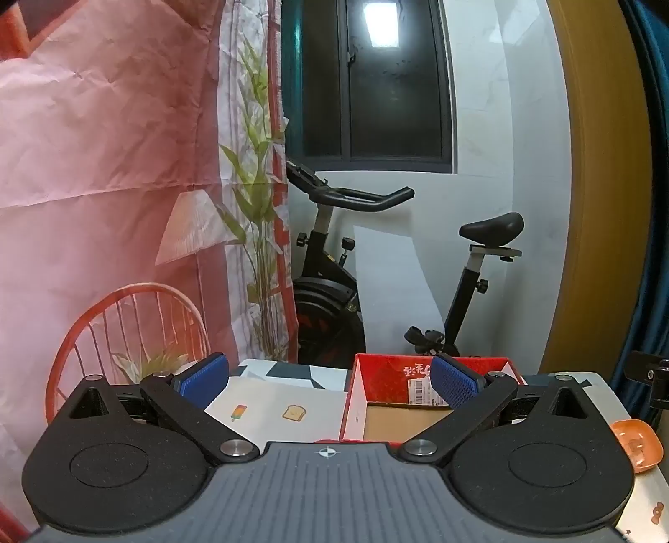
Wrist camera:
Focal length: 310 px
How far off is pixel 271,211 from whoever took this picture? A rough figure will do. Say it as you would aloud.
nine hundred twenty-one millimetres
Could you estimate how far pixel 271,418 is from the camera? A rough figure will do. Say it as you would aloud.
five hundred eighty-eight millimetres
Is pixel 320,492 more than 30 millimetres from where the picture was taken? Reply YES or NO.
YES
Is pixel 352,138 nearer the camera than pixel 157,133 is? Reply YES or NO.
NO
